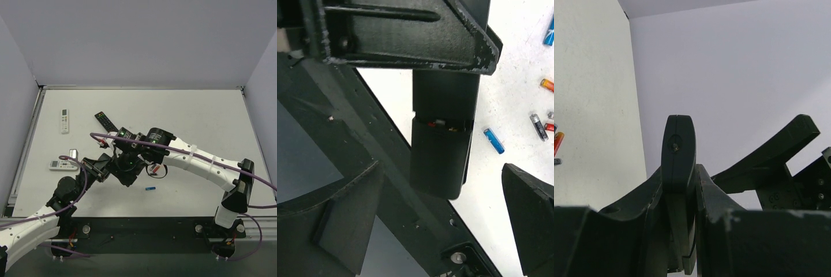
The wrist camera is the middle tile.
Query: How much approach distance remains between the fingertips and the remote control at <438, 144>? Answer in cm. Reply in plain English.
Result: Measured along the approach axis, the fingertips are short of the remote control at <438, 144> by 0.7 centimetres.
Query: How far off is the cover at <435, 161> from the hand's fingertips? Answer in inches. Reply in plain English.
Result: The straight-line distance between the gripper tips and the cover at <435, 161> is 0.2 inches.
